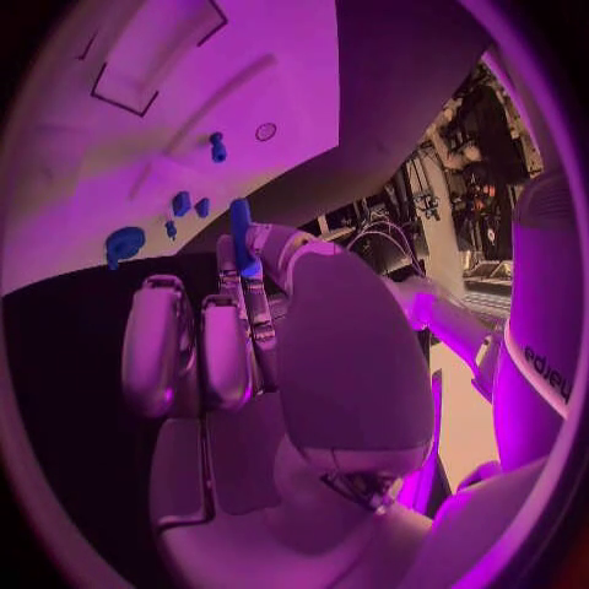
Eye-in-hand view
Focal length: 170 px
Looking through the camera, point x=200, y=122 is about 95 millimeters away.
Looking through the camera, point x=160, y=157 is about 104 millimeters away.
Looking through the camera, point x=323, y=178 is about 313 millimeters away.
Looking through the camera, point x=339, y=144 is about 209 millimeters away.
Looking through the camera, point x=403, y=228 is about 505 millimeters away.
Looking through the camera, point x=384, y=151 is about 259 millimeters away.
